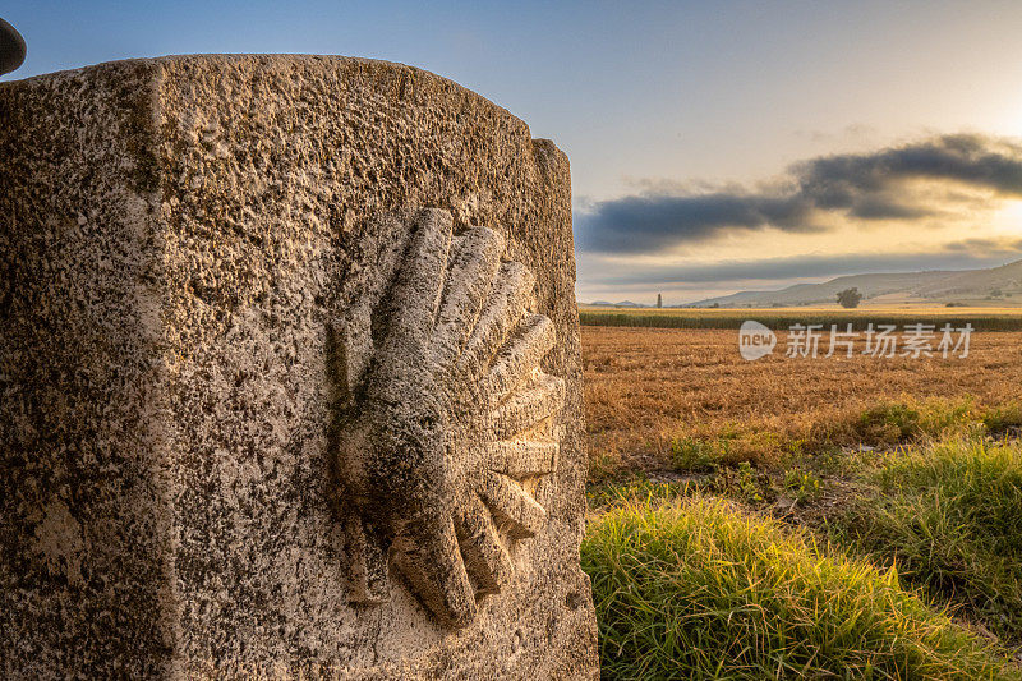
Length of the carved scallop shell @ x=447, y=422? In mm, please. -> 230 mm.
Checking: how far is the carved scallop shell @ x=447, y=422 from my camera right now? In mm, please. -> 504 mm.
